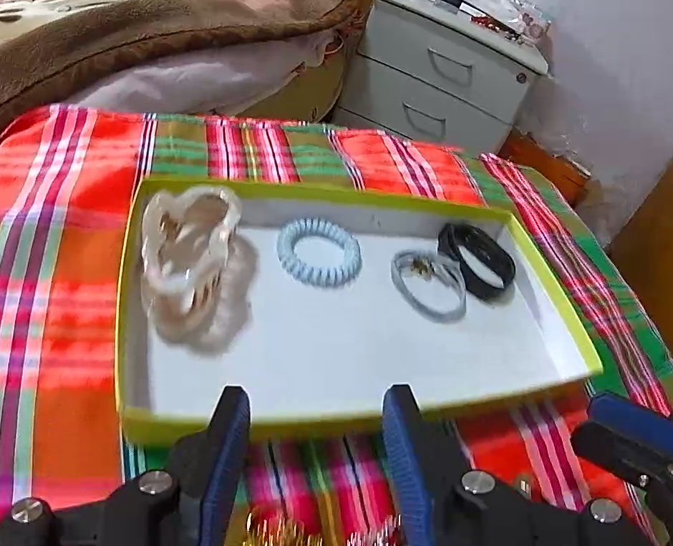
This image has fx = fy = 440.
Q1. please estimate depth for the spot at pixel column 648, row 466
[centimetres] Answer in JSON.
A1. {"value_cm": 12.9}

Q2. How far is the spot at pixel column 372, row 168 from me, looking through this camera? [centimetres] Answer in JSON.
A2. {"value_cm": 35.9}

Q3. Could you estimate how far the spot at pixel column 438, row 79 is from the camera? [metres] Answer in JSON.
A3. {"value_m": 0.875}

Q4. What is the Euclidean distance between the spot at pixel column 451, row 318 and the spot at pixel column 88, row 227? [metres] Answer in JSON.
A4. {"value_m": 0.235}

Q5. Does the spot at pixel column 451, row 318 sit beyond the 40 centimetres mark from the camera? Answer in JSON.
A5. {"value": false}

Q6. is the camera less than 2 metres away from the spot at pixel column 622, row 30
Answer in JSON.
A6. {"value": true}

